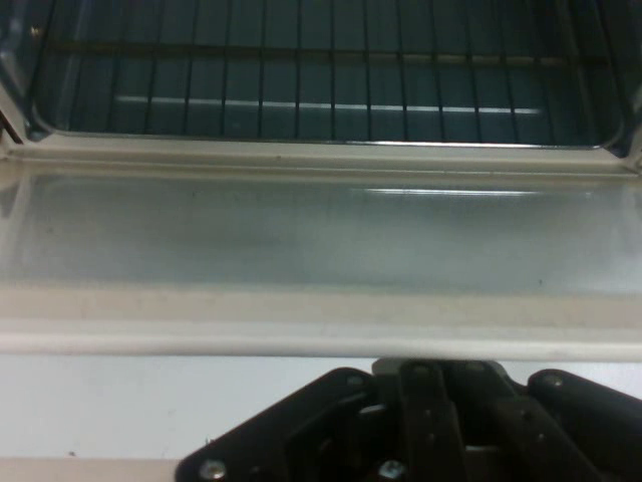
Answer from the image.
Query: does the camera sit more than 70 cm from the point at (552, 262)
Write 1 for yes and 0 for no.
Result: 0
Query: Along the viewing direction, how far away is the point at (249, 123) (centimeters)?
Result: about 42 cm
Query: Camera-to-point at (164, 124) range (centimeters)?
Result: about 41 cm
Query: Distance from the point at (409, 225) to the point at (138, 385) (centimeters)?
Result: about 20 cm
